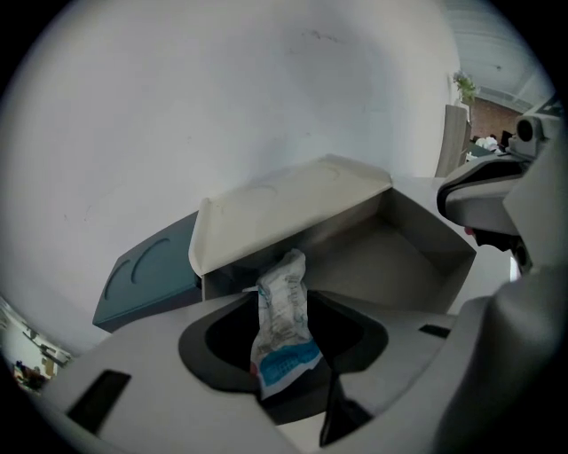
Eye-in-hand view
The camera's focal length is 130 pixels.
### Locate the small crumpled packet with one point.
x=284, y=333

### Tell me if point x=290, y=141 is farther away than point x=234, y=142.
yes

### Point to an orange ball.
not in frame

